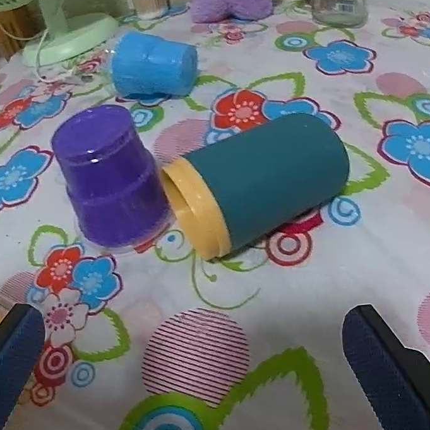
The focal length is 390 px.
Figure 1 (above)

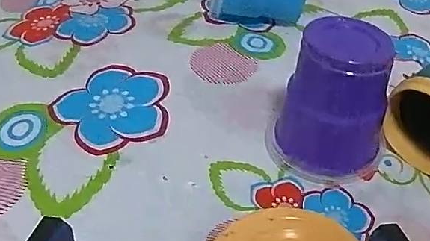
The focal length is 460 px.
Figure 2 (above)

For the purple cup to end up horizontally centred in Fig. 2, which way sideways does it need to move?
Left

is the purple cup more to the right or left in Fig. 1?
Left

